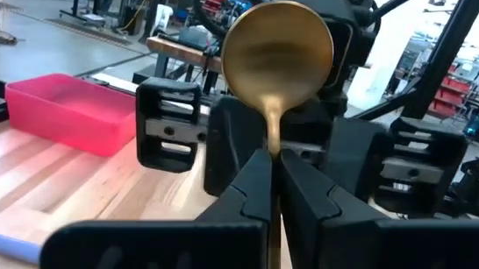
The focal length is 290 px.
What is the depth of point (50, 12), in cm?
484.0
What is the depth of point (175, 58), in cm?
168.5
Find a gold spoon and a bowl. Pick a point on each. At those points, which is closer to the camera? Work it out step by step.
Gold spoon: at (276, 51), depth ≈ 11.7 cm
Bowl: at (71, 116), depth ≈ 42.9 cm
Depths: 11.7 < 42.9
Closer to the camera: gold spoon
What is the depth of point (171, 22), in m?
5.01
